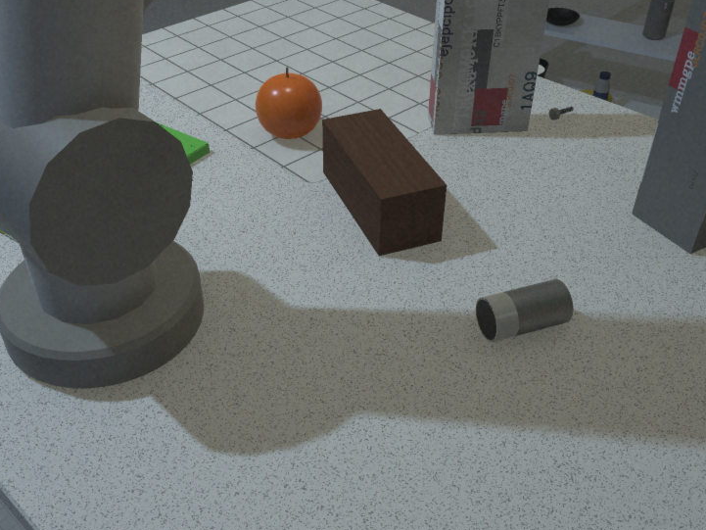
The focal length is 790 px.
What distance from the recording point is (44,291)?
0.522 m

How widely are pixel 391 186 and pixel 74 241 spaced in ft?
0.849

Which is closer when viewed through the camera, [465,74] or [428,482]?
[428,482]

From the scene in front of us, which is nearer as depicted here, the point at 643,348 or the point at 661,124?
the point at 643,348

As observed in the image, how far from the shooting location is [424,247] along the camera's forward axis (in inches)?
25.84

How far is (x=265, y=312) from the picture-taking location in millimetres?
593

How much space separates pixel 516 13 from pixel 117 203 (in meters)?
0.433

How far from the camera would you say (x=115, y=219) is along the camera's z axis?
1.550 ft

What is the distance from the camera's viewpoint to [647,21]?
2223 millimetres

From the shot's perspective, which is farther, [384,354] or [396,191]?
[396,191]

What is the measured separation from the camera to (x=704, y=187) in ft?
2.026

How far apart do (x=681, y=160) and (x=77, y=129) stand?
45.6 cm

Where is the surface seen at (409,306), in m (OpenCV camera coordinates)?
(0.043, 0.031, 0.600)

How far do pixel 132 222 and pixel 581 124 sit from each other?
0.513 m

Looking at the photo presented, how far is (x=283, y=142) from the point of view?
786 mm

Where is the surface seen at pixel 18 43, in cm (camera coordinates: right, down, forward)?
(-18.1, -12.0, 42.4)

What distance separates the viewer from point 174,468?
482 millimetres
